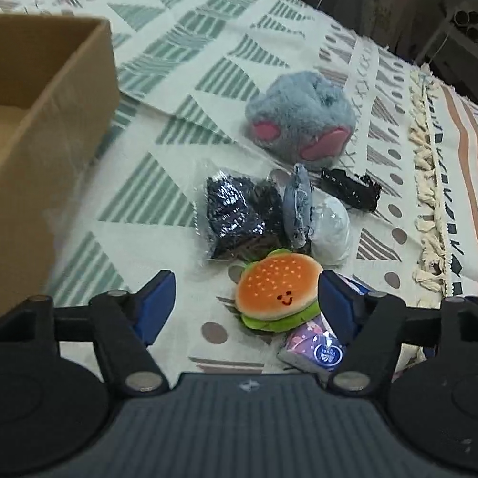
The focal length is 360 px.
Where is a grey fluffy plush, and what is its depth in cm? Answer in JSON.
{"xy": [300, 118], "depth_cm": 27.1}
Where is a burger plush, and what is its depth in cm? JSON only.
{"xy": [279, 290], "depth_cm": 20.6}
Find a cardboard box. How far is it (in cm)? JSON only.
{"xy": [61, 123], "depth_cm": 16.5}
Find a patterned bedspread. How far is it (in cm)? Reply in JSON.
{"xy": [176, 32], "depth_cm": 38.3}
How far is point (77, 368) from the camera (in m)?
0.058
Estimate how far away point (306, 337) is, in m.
0.205
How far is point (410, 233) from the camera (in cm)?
31.4
